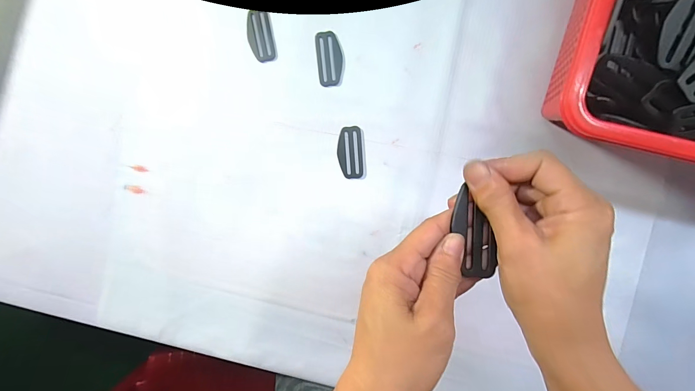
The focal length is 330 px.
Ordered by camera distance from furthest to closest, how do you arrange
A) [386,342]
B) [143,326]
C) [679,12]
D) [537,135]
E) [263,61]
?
[143,326] > [263,61] > [537,135] > [679,12] > [386,342]

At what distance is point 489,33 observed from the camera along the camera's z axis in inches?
14.23

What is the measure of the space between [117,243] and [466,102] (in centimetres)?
48.2

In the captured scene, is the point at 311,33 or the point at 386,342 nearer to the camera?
the point at 386,342

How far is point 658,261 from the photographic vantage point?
356 millimetres

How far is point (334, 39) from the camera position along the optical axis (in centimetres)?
38.1

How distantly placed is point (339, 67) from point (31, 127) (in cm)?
42.2

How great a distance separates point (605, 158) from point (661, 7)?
6.34 inches

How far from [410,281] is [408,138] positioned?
0.23m

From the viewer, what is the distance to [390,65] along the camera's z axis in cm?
37.6

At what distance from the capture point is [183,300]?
0.44 metres

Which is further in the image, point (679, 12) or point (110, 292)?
point (110, 292)

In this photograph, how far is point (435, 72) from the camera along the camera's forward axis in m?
0.37

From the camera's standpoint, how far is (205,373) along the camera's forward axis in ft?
2.63

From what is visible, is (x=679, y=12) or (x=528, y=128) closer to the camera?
(x=679, y=12)

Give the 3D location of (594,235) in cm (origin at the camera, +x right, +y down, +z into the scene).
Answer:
(12.3, 2.0, 16.5)

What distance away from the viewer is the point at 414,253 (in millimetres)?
189

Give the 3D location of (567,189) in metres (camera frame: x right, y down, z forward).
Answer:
(0.118, -0.003, 0.176)

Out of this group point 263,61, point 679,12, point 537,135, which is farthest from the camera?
point 263,61

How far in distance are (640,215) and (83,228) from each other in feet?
2.27

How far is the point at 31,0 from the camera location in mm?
441

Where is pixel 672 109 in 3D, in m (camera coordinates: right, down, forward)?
(0.230, -0.061, 0.234)

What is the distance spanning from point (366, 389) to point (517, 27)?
38.0 centimetres
